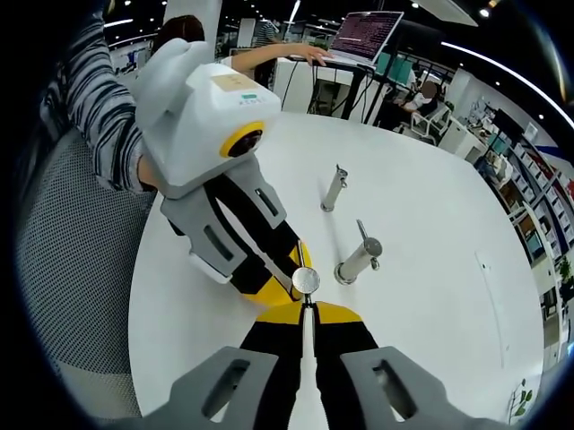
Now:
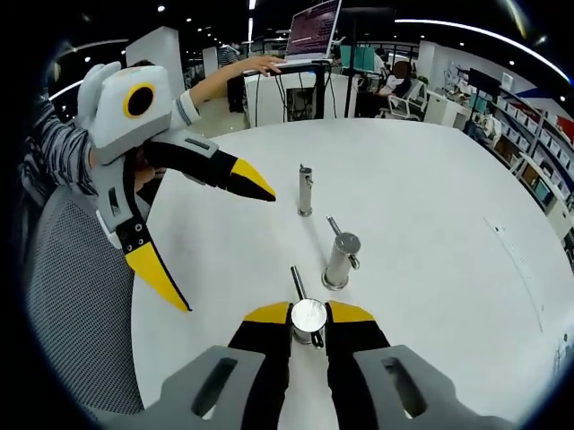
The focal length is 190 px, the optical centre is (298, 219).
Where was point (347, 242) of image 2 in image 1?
[372, 246]
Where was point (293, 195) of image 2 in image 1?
[319, 189]
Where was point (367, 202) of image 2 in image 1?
[381, 213]
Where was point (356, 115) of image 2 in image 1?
[376, 121]
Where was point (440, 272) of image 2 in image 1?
[429, 290]
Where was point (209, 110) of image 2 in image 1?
hidden
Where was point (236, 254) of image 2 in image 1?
hidden
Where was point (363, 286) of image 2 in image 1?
[366, 285]
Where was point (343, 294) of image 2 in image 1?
[349, 288]
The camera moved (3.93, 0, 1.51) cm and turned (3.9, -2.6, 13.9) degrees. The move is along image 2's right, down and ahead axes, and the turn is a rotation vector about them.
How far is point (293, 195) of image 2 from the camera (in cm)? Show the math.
In image 1: (319, 189)
Lens distortion: small
With the camera's turn undone = (319, 189) rotated by (-3.9, 2.6, -13.9) degrees = (321, 197)
Shift in x = 321 − 293 = 28 px
Pixels from centre = 321 − 298 = 23 px
Depth = (focal length × move right − pixels from centre × move ahead) / shift = (190 × 3.93 − 23 × 1.51) / 28 = (746.7 − 34.73) / 28 = 711.97 / 28 = 25.4 cm
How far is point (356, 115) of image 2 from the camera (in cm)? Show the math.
In image 1: (376, 121)
Lens distortion: too large to triangulate
Depth ≈ 194.3 cm
